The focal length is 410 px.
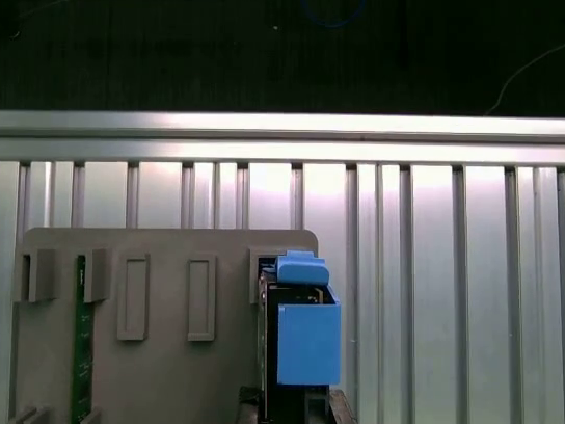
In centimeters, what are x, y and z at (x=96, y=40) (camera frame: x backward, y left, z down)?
(-111.3, 50.9, -46.8)

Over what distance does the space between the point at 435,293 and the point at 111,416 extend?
244 millimetres

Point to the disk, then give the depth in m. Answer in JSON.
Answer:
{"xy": [303, 340], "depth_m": 0.124}

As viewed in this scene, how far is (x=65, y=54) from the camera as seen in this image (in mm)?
1105

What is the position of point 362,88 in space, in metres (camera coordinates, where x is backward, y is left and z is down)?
(-1.150, -0.220, -0.337)

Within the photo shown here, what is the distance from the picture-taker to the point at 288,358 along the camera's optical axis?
12.3 cm

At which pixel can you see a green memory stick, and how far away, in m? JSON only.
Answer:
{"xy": [81, 360], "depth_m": 0.256}

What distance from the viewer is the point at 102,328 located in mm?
274

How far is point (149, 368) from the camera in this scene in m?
0.27

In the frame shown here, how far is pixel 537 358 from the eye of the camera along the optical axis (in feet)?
0.98

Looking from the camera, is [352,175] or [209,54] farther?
[209,54]

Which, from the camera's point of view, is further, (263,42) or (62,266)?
(263,42)

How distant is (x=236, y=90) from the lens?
1.12m

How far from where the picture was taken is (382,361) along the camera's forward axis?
0.962ft

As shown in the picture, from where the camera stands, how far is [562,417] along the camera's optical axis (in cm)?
29.7

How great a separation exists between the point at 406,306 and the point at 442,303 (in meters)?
0.03

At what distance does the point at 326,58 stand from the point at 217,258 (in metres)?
0.99

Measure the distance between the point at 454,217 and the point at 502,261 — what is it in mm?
48

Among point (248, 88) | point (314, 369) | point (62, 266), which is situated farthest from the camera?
point (248, 88)
